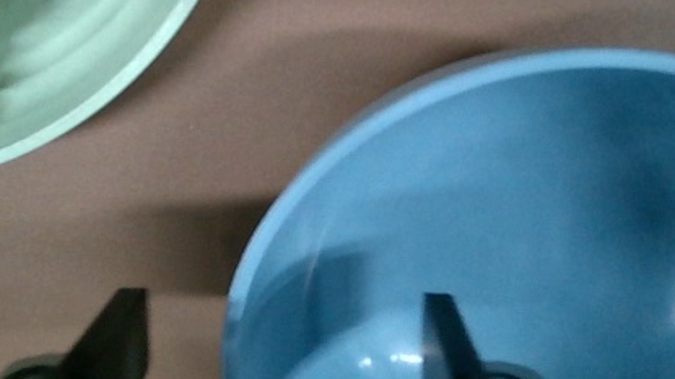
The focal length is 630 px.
Input: Find the depth of the blue bowl at (561, 241). Use cm.
Output: Roughly 17.1 cm.
Input: Is the tool tip left of the blue bowl at (561, 241)? (yes/no)
Output: Yes.
Input: Please tell me how far I should go up or down in the end effector's frame to center on the blue bowl at (561, 241). Use cm.
Output: Up by 2.3 cm.
